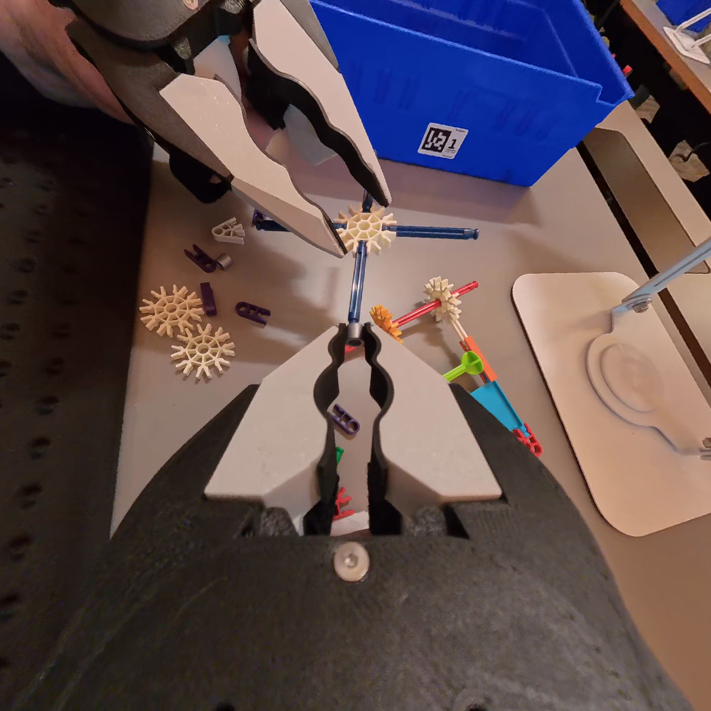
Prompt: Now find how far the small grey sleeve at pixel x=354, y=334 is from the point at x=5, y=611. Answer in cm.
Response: 18.8 centimetres

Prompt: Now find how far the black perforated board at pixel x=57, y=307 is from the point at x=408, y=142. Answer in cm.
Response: 31.3 centimetres

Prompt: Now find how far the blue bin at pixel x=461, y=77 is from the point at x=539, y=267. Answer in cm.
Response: 18.0 centimetres

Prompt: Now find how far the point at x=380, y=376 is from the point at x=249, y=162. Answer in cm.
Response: 12.0 centimetres

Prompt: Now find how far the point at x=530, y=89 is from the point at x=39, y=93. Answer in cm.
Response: 36.1 centimetres

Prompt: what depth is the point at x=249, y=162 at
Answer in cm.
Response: 14.0 centimetres

